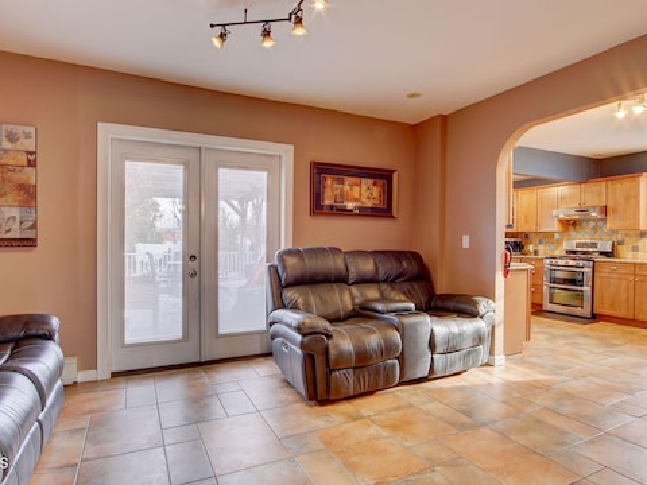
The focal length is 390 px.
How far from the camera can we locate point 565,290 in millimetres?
6065

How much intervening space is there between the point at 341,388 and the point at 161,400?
1.31m

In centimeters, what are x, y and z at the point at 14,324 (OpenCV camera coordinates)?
(-196, 52, 247)

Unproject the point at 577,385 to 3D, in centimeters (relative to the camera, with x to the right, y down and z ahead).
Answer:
(208, 117, 314)

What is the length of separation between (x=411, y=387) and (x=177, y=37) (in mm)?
3141

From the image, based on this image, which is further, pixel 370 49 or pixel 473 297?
pixel 473 297

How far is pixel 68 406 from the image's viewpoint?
2691 mm

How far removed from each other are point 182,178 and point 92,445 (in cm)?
219

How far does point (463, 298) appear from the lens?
142 inches

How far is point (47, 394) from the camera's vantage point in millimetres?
2041

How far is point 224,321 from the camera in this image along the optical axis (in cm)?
374

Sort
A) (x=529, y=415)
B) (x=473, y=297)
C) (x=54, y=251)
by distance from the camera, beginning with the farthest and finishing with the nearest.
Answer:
(x=473, y=297) → (x=54, y=251) → (x=529, y=415)

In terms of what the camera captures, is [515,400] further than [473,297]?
No

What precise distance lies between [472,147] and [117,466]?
3863mm

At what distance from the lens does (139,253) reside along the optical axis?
3.39 metres

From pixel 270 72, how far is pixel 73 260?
2.22 meters

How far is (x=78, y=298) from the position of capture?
3.14 m

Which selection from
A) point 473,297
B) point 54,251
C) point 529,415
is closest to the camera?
point 529,415

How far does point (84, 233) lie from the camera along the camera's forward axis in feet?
10.3

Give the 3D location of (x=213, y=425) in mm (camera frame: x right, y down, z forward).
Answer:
(-697, 1161, 2457)

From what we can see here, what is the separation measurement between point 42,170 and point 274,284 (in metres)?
2.02

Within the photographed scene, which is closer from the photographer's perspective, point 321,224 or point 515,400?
point 515,400

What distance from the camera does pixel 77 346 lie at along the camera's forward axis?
10.3 feet
